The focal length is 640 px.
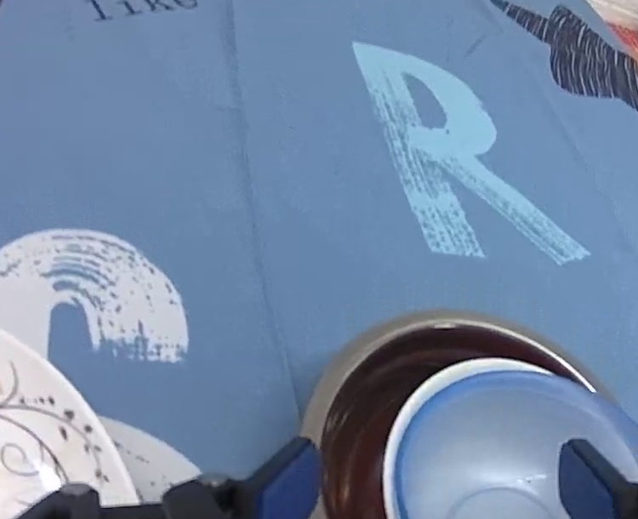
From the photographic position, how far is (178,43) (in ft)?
1.321

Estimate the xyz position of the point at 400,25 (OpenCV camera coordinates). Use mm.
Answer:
(61, -195, 502)

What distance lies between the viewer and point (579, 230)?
39.2cm

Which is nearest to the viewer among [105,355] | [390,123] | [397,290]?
[105,355]

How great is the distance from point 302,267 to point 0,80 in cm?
21.9

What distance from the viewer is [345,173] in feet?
1.185

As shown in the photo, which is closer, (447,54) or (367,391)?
(367,391)

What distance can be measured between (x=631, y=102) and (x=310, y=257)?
416mm

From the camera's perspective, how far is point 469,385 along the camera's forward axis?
0.222 m

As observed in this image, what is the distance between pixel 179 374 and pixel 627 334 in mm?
254

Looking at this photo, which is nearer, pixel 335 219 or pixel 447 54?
pixel 335 219

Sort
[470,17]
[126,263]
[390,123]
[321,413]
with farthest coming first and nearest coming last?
[470,17] > [390,123] > [126,263] > [321,413]

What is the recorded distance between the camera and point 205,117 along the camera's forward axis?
1.184ft

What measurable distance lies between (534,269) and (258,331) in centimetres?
17.1

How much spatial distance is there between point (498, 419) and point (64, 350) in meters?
0.178

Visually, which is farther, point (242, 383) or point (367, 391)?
point (242, 383)

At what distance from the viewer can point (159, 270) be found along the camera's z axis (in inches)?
11.26

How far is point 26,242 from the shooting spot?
0.904 feet

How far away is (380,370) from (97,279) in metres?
0.134

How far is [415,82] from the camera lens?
0.447 m

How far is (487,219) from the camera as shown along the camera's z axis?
1.214 ft

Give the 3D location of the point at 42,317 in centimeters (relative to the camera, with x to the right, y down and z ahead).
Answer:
(-12.0, 2.3, 25.5)

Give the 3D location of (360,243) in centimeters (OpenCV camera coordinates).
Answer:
(2.1, -0.8, 33.0)
